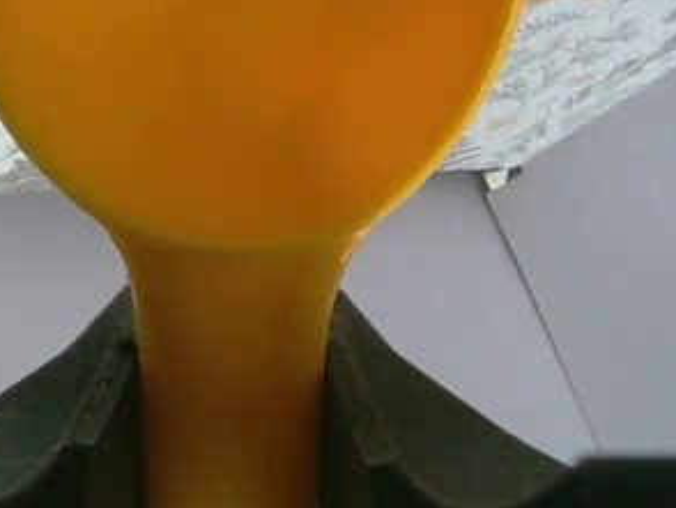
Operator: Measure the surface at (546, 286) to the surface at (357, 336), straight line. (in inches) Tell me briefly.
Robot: Approximately 26.6 in.
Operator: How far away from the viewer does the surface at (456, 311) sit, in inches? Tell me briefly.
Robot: Maybe 27.9 in.
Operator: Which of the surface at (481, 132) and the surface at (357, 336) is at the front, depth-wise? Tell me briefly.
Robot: The surface at (357, 336), by the look of it.
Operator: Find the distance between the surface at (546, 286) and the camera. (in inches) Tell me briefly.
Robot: Roughly 30.1 in.
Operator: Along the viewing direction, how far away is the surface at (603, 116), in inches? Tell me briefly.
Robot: Estimated at 28.2 in.
